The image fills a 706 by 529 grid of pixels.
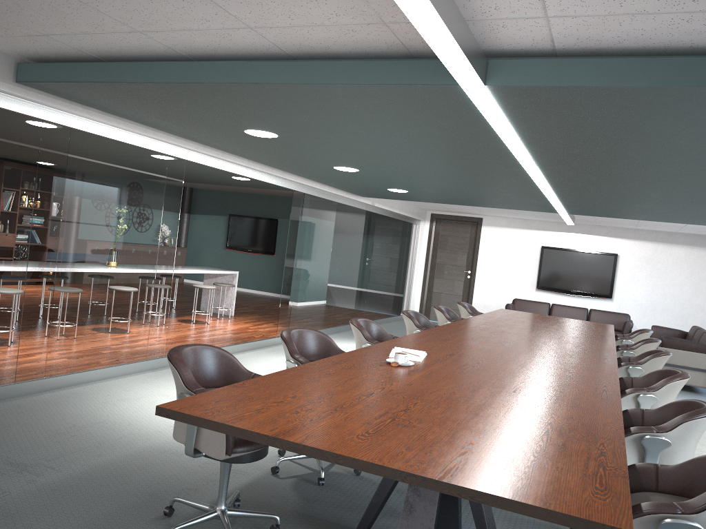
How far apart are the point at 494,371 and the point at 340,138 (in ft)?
6.61

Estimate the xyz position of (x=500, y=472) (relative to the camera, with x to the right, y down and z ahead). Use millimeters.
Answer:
(404, 572, 1677)

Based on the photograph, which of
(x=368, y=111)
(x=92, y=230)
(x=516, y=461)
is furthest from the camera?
(x=92, y=230)

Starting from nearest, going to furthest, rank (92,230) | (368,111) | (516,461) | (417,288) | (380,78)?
(516,461), (380,78), (368,111), (92,230), (417,288)

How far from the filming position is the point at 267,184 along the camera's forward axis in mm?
8754

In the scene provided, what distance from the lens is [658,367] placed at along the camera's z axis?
184 inches

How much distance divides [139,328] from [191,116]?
1.98 meters

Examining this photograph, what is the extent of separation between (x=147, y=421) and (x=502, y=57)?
304 centimetres

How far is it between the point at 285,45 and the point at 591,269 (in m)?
9.30

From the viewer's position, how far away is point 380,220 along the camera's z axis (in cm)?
1013

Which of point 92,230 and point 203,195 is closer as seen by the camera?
point 92,230

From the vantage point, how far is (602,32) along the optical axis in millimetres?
2311

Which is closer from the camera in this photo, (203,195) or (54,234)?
(54,234)

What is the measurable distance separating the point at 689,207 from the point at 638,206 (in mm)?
477

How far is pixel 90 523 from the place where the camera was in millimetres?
2554

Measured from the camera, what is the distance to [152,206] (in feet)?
16.9

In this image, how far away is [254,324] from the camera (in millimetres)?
8904

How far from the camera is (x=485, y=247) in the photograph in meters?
11.8

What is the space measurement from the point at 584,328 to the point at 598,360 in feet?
8.10

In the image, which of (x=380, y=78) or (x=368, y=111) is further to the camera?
(x=368, y=111)

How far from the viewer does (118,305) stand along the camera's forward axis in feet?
16.1

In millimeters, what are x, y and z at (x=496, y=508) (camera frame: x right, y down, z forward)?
(752, 1284, 3213)

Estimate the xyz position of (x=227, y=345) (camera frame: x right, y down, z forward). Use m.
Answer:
(-1.32, 0.86, 6.47)
